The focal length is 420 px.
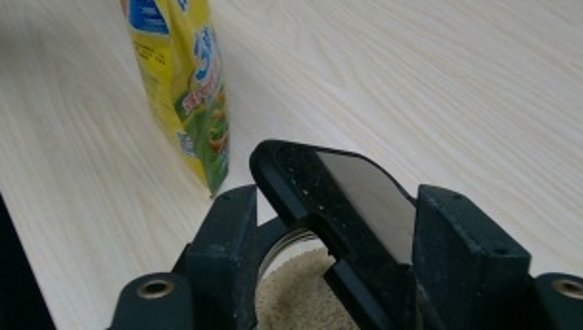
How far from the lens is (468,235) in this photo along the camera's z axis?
0.08 metres

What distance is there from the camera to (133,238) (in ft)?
0.78

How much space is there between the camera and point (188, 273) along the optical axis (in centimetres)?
7.2

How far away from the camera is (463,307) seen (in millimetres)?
75

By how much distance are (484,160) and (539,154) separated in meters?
0.04

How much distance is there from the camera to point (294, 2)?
1.289 ft

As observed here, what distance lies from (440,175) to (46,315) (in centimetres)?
29.3

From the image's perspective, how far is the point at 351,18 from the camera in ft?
1.25

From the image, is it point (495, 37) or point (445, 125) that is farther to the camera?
point (495, 37)

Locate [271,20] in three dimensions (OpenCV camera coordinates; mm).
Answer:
(-17, -127, 375)

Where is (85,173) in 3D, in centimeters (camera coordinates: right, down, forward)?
(-13.0, 0.6, 26.5)

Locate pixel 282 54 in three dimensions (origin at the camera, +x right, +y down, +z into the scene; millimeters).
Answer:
(-7, -89, 346)

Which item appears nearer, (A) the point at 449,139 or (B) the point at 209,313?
(B) the point at 209,313

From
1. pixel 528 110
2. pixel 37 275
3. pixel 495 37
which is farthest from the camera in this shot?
pixel 495 37

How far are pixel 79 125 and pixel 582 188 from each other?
346mm

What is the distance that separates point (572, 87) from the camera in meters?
0.34

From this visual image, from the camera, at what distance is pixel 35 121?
0.29 meters

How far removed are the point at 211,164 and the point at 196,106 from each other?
0.04m

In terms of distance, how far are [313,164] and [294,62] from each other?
0.21 metres

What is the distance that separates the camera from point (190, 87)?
200 millimetres

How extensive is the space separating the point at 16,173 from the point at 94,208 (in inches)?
2.34

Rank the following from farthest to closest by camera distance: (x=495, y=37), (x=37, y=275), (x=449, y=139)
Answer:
(x=495, y=37) → (x=449, y=139) → (x=37, y=275)

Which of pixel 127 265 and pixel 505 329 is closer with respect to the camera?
pixel 505 329
